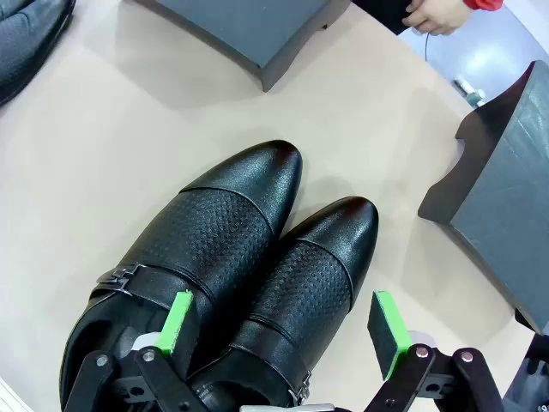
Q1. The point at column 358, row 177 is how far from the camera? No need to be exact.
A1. It's roughly 0.28m from the lens.

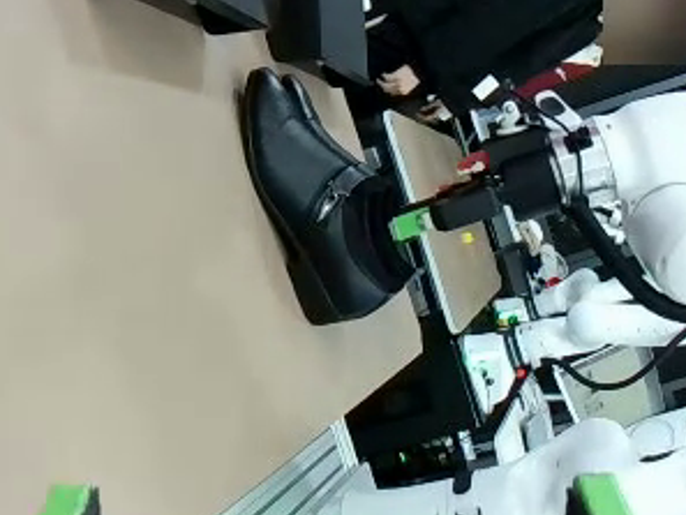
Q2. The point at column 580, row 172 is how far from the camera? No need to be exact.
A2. It's roughly 0.77m from the lens.

